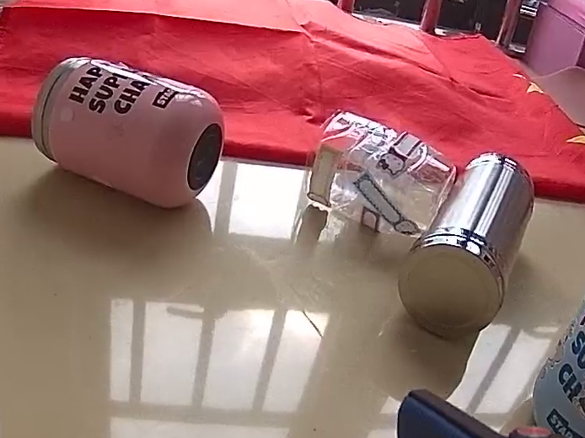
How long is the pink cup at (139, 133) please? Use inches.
4.9 inches
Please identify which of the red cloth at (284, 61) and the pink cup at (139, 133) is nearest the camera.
the pink cup
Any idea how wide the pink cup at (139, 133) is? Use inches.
3.0 inches
